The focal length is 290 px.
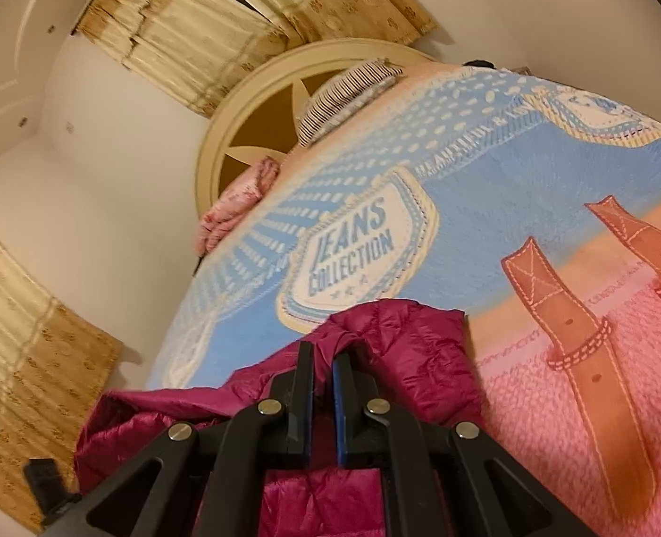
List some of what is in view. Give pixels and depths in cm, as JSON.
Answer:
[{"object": "jacket", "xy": [410, 341], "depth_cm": 23.8}, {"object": "headboard", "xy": [259, 105], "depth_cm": 141.9}]

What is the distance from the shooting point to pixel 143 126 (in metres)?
1.50

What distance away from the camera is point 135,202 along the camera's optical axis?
6.112ft

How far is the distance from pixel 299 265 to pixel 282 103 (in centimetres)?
126.1

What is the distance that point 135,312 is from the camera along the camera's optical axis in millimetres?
1715

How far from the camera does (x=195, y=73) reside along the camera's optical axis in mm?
1307

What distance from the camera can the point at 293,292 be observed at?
1.690 feet

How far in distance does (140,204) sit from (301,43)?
1.64 meters

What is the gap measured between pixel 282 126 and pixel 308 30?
0.59 m

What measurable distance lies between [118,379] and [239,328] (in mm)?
1530

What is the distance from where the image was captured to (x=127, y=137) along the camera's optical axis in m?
1.53

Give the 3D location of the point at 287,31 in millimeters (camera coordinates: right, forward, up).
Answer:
(-211, 1140, 1245)

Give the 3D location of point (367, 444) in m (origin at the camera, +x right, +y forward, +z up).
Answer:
(0.010, 0.067, -0.047)

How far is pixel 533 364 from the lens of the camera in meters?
0.17

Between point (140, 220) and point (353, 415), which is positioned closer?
point (353, 415)

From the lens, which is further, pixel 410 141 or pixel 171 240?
pixel 171 240

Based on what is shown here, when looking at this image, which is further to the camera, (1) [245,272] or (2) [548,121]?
(1) [245,272]

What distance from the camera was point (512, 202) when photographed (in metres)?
0.28
